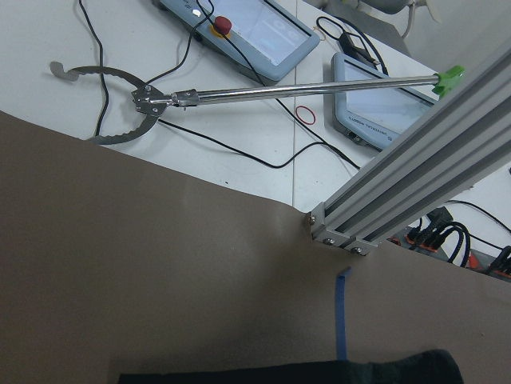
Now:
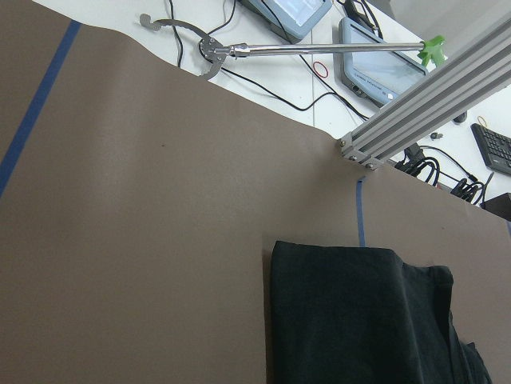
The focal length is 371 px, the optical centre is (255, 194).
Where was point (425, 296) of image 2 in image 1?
out of view
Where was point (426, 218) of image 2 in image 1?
[454, 323]
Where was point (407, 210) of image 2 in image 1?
[422, 313]
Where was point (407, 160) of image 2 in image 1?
[425, 225]
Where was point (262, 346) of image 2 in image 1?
out of view
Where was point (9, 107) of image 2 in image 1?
out of view
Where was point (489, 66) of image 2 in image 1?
out of view
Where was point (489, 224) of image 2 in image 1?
out of view
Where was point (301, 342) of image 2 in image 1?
out of view
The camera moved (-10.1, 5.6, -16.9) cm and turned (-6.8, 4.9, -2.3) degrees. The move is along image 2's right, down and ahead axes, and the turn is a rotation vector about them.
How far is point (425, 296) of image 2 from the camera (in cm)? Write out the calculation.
Match in image 1: out of view, so can't triangulate
Depth: about 50.4 cm
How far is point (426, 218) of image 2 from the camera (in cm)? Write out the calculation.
Match in image 1: (454, 323)
Lens distortion: small
Corrected for the turn = (454, 323) rotated by (6.8, -4.9, 2.3) degrees = (405, 278)
Disparity in y = 278 - 218 = 60 px
Pixels from centre = 278 - 194 = 84 px
Depth = (focal length * move down - pixels from centre * move ahead) / disparity = (371 * 5.6 - 84 * (-16.9)) / 60 = (2077.6 - (-1419.6)) / 60 = 3497.2 / 60 = 58.3 cm
